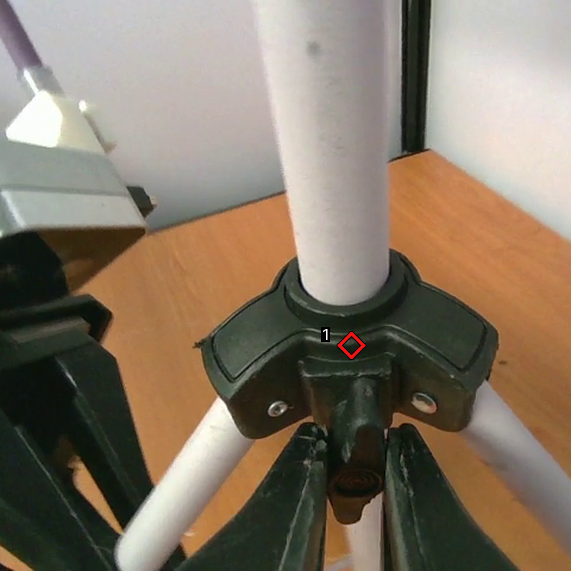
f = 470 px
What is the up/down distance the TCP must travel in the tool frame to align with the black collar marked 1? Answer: Up 20 mm
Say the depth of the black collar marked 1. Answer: 92 mm
